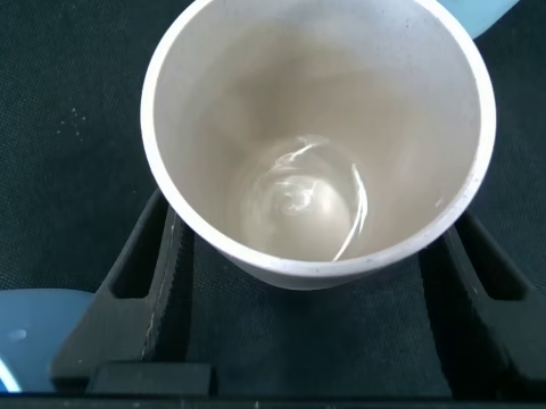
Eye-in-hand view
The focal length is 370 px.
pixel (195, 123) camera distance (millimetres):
112
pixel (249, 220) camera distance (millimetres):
159
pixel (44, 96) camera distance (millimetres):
195
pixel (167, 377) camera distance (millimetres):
66
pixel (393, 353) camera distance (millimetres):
180
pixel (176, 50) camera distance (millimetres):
94
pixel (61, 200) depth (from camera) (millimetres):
189
